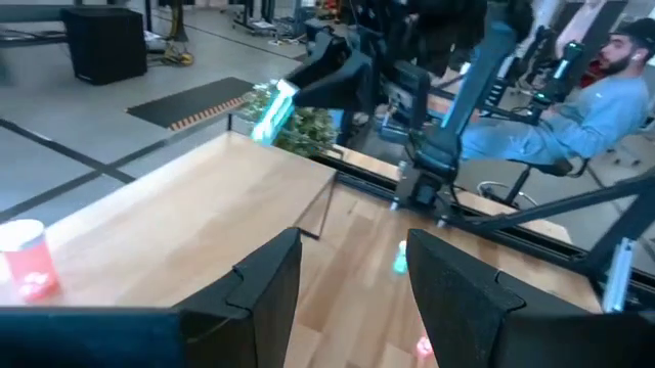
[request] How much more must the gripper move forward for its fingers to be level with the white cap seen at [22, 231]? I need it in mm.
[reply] That'd be 110 millimeters.
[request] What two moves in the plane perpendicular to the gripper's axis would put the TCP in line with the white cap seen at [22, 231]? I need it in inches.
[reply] Shift 9.0 inches left and 2.1 inches down.
